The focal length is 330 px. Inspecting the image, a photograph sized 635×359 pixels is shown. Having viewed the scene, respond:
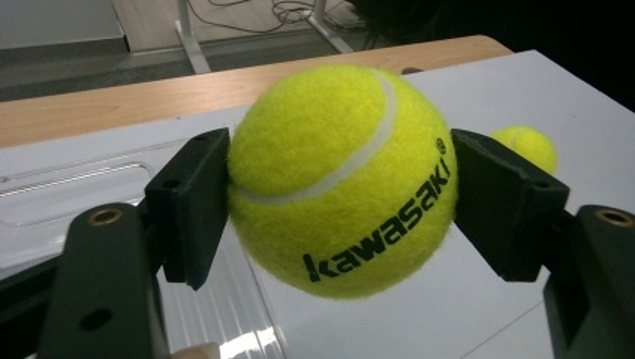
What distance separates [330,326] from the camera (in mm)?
219

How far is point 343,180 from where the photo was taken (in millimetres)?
80

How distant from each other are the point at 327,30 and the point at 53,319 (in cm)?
211.9

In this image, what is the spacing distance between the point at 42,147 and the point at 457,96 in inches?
18.22

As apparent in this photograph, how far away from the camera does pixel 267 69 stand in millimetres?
448

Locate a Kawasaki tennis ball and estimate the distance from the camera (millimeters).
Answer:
(340, 180), 80 millimeters

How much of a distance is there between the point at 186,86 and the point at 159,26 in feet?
5.50

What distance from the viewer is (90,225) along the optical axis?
2.77 inches

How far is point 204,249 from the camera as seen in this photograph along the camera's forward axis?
0.281ft

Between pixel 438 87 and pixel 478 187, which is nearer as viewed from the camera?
pixel 478 187

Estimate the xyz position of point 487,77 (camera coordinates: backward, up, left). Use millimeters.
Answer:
(-483, 154, -254)

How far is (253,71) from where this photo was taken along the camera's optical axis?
442 mm

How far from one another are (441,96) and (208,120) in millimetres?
295

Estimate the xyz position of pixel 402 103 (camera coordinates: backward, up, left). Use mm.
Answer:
(-88, 20, -23)

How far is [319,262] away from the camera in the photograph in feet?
0.28

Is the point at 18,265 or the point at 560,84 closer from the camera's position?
the point at 18,265

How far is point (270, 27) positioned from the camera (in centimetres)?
193.9

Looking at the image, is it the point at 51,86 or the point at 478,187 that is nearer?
the point at 478,187
